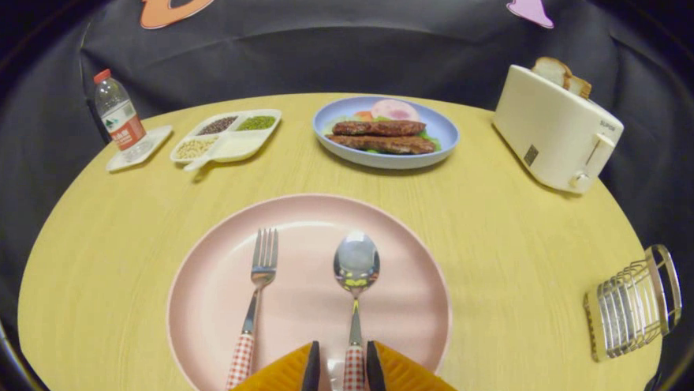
**Question:** Kindly provide the distance between the toaster at (555, 133) and the spoon at (355, 302). (Unit: mm)
**Answer:** 344 mm.

**Question:** Which is nearest the camera out of the divided tray at (228, 136) and the fork at (257, 293)?
**Answer:** The fork.

**Question:** Depth to the spoon at (355, 302), please. (Unit: mm)
**Answer:** 170 mm.

**Question:** What's the spatial distance between the fork at (257, 293) and the spot at pixel (431, 369)? (Unit: mm)
**Answer:** 141 mm.

**Question:** The toaster at (555, 133) or the pink plate at (212, 293): which one is nearer the camera?
**Answer:** The pink plate.

**Question:** Which object lies further away from the lens, the spot at pixel (297, 62) or the spot at pixel (431, 369)?
**Answer:** The spot at pixel (297, 62).

**Question:** Say the depth of the spot at pixel (314, 306). (Unit: mm)
**Answer:** 168 mm.

**Question:** Quick one: the spot at pixel (286, 60) or the spot at pixel (399, 253), which is farther out from the camera?
**Answer:** The spot at pixel (286, 60).

